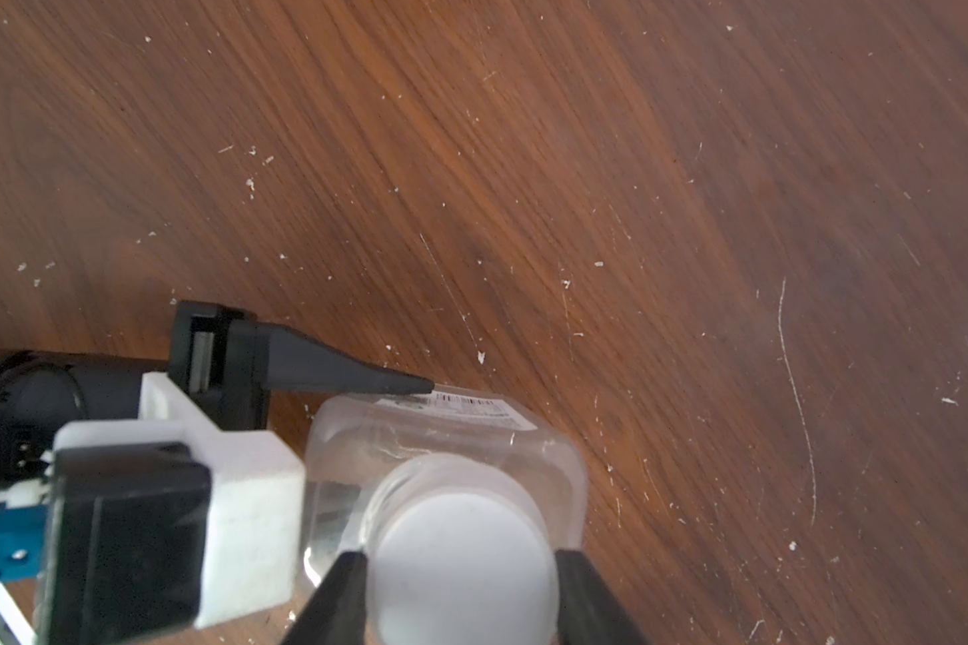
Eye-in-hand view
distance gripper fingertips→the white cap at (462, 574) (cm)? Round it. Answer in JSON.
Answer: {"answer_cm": 1}
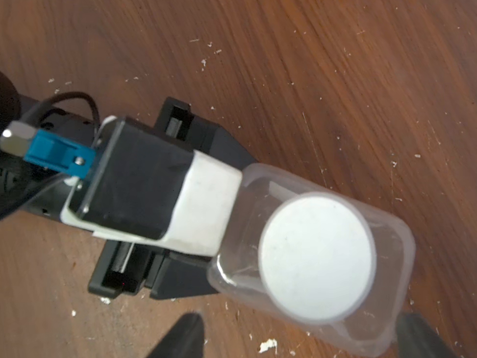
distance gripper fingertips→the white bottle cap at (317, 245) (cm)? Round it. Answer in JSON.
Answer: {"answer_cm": 3}
